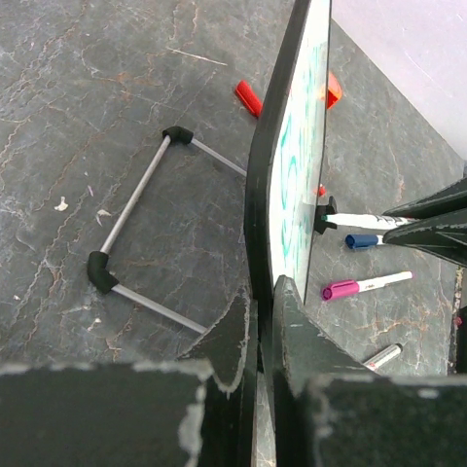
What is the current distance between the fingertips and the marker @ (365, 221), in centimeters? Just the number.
17.1
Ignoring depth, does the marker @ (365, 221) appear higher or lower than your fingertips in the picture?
higher
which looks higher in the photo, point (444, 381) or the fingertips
the fingertips
